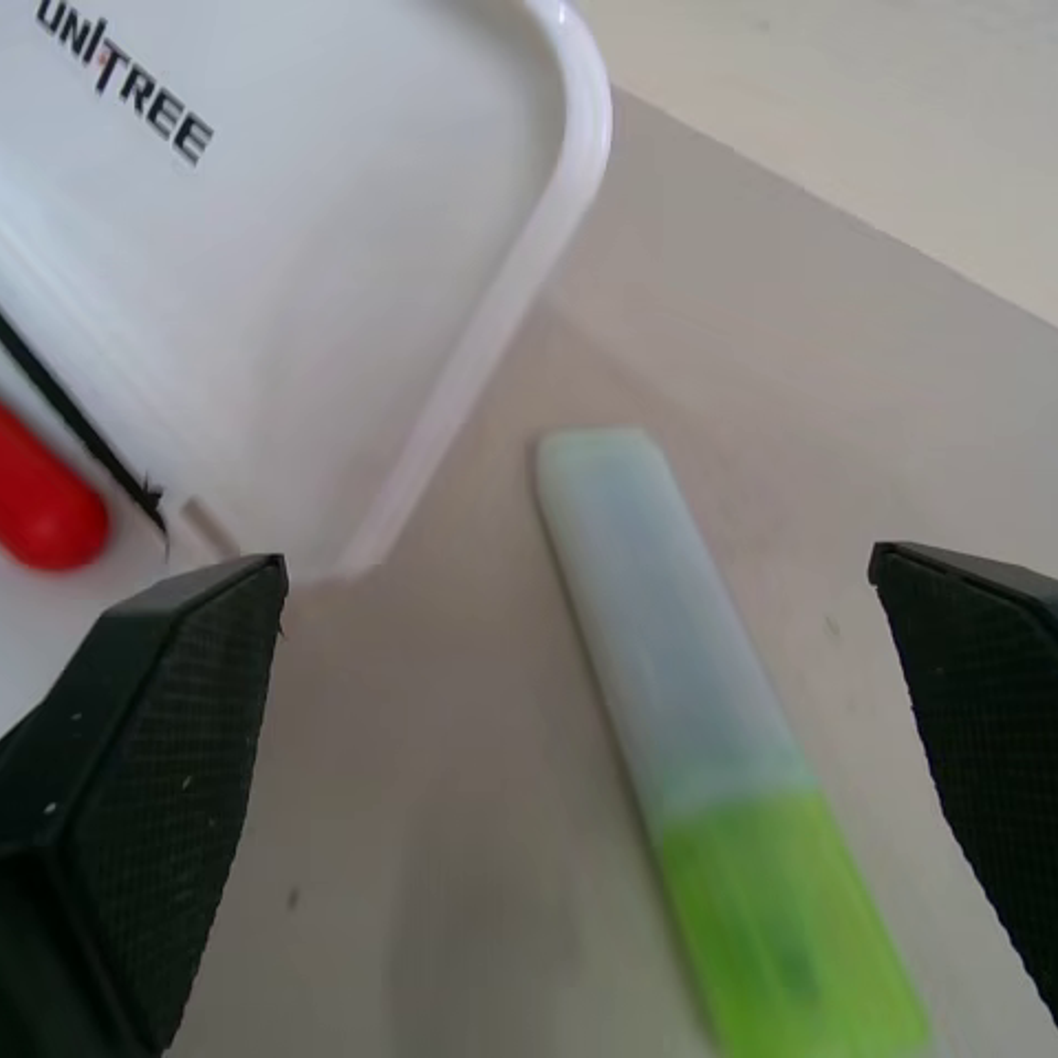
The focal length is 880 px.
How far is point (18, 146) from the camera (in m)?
0.166
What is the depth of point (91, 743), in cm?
6.2
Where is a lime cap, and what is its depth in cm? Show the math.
Location: (787, 922)
Edge pixels: (694, 979), (875, 907)
Span in the image = √((875 − 694)² + (979 − 907)²) = 195 px
Real span ≈ 2.7 cm
Distance from the camera = focal length × real span ÷ span in the image = 880 × 2.7 ÷ 195 = 12.2 cm
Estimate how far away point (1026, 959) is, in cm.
7.3
